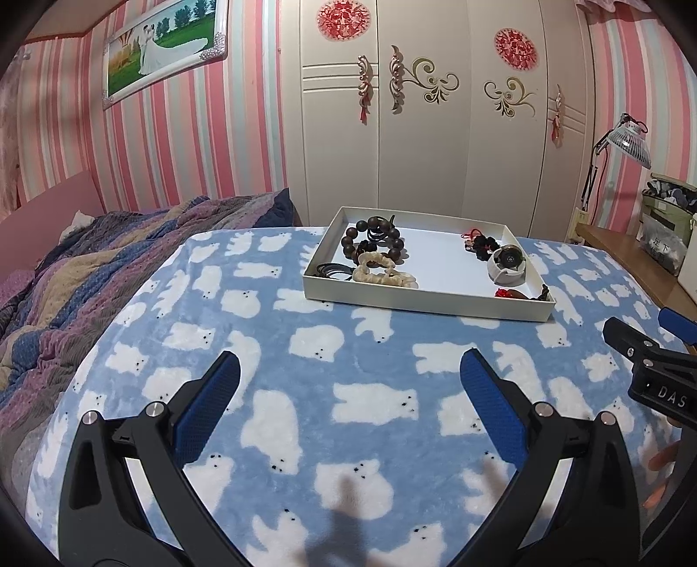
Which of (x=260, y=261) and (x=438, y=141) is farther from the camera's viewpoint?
(x=438, y=141)

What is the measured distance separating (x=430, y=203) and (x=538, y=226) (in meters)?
0.635

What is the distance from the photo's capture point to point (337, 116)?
97.5 centimetres

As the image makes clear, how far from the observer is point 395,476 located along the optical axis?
165 mm

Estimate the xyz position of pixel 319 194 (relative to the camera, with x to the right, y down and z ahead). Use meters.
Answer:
(-0.128, -0.380, 1.178)

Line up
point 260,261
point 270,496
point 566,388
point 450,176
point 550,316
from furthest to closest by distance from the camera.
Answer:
point 450,176, point 260,261, point 550,316, point 566,388, point 270,496

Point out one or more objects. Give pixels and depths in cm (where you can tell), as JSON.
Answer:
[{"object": "blue bear-print blanket", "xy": [349, 393], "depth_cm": 23.3}, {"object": "white-strapped watch", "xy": [508, 262], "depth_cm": 39.3}, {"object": "cream scrunchie", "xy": [379, 268]}, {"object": "rumpled striped quilt", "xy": [87, 262]}, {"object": "shallow white tray", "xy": [418, 301], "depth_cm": 31.2}, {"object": "dark bead bracelet", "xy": [375, 240]}]

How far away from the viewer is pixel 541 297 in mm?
298

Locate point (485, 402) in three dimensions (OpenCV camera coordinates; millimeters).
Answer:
(51, 46, 82)

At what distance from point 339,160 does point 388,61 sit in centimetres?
49.7

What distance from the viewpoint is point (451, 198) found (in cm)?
114.5

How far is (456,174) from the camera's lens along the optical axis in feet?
3.551

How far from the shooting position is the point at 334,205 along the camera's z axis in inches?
47.32

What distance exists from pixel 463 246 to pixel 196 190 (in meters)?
2.005

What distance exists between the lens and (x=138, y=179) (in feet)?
5.522

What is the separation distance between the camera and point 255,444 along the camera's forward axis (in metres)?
0.185

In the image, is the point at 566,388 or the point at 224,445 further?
the point at 566,388

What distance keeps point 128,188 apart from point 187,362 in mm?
2484
